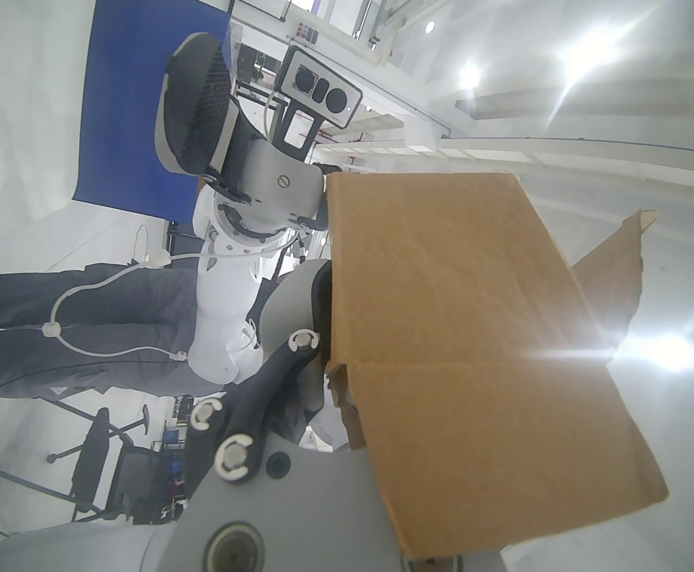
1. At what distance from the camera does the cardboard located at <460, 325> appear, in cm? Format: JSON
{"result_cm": 7}
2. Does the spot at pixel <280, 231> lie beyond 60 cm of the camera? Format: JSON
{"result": false}
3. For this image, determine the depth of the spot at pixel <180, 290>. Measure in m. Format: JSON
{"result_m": 0.84}
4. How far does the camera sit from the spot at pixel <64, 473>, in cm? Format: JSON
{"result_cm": 150}
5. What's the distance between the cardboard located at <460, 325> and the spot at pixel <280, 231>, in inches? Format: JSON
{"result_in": 9}
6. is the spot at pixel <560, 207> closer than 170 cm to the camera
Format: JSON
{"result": false}
